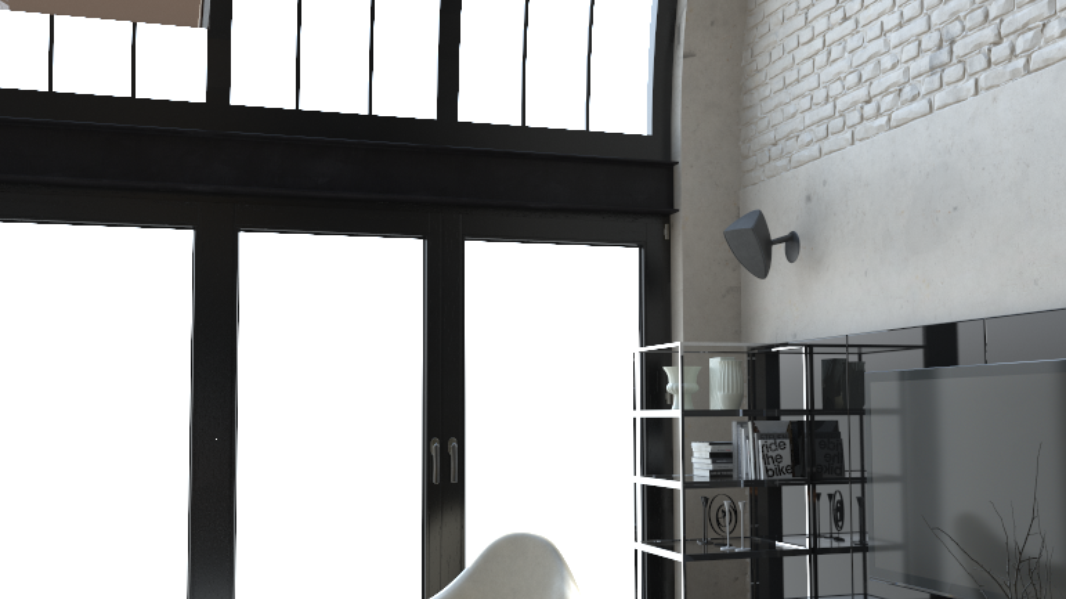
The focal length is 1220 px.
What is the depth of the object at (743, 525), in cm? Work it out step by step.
Endpoints: (744, 501), (746, 550)
True span ≈ 20.3 cm
Apparent span = √((746 - 744)² + (550 - 501)²) = 49 px
Depth = focal length · true span / apparent span = 1220 · 20.3 / 49 = 505.4 cm
